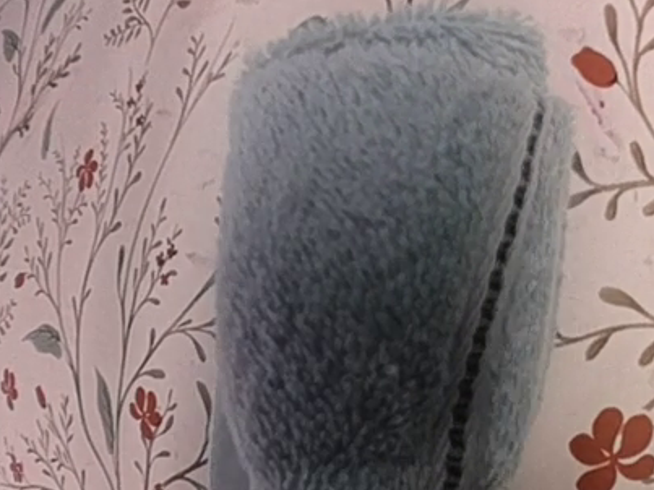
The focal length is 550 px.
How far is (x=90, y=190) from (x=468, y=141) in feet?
0.517

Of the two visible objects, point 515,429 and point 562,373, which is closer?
point 515,429

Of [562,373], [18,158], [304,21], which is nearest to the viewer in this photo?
[562,373]

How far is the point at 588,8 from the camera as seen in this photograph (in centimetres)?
10.3

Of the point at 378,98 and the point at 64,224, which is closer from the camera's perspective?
the point at 378,98

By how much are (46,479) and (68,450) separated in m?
0.026

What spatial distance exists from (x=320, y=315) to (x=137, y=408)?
0.393ft

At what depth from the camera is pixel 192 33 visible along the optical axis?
0.165 metres

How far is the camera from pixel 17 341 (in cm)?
20.7

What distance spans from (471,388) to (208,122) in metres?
0.118

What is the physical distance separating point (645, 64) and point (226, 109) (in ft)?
0.362

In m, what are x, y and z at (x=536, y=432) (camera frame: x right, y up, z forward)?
(0.042, -0.039, 0.103)

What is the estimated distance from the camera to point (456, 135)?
0.214 ft

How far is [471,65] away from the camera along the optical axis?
0.066 meters

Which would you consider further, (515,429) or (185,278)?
(185,278)

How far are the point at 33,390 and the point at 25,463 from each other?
0.118 feet

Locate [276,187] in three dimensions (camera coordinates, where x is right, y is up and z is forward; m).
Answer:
(-0.006, 0.007, 0.070)

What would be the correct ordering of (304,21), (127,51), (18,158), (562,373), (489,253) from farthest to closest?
(18,158) → (127,51) → (304,21) → (562,373) → (489,253)

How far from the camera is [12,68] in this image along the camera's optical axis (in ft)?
0.776

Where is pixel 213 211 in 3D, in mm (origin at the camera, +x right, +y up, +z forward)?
(-32, 9, 152)

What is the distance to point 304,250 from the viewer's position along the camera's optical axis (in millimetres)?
69

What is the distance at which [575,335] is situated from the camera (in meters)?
0.101

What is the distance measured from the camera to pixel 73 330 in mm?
184
